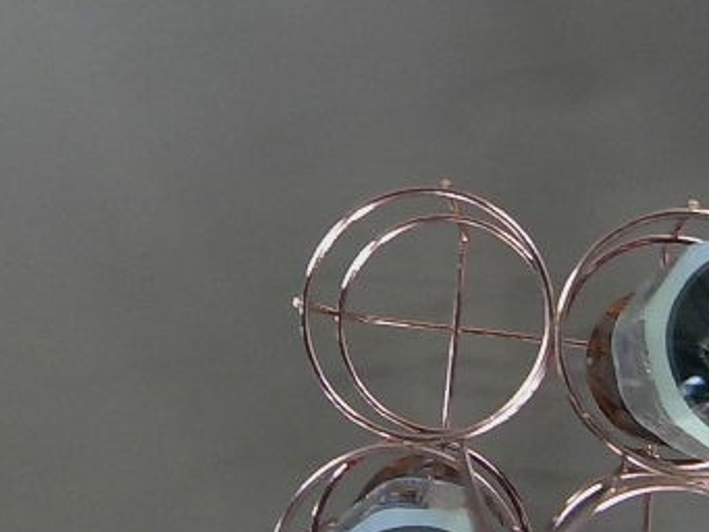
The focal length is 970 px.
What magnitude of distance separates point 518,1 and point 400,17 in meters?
0.063

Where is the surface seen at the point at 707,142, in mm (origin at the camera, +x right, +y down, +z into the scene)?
(176, -61, 472)

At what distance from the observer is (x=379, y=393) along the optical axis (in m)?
0.507

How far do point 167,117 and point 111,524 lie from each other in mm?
220

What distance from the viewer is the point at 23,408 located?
54.4cm

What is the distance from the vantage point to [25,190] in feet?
1.793

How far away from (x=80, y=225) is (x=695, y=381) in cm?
36.3

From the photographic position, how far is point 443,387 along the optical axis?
50.0 centimetres

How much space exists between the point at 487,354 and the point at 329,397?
0.084 metres

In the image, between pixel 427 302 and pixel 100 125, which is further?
pixel 100 125

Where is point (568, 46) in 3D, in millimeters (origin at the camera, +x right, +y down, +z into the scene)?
(110, -113, 487)

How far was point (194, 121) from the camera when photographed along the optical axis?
1.736 feet

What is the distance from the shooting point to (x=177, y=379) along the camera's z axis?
1.734 feet

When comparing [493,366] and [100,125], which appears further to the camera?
[100,125]

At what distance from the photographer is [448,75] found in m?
0.500

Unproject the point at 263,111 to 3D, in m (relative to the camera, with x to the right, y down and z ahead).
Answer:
(-0.050, -0.084, 0.521)

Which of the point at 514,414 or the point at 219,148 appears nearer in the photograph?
the point at 514,414

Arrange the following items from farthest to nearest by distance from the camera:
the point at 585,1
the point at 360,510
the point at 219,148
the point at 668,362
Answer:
the point at 219,148 → the point at 585,1 → the point at 360,510 → the point at 668,362

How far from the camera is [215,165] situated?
1.727 ft

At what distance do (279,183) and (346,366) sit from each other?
10.3 cm

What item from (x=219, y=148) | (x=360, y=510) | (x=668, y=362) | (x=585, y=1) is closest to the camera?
(x=668, y=362)

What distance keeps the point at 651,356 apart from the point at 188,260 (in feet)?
0.960

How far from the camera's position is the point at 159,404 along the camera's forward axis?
530 millimetres
